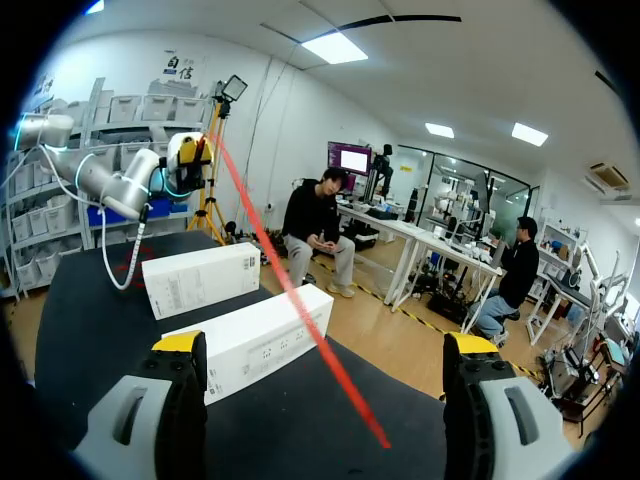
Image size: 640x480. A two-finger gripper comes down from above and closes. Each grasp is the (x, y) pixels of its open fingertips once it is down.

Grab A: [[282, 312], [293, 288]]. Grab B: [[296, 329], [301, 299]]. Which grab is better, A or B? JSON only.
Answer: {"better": "B", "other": "slips"}

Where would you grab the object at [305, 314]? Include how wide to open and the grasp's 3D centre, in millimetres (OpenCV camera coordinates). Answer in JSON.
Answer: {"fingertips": [[285, 305], [314, 320]], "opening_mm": 51, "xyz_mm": [-38, 100, 297]}

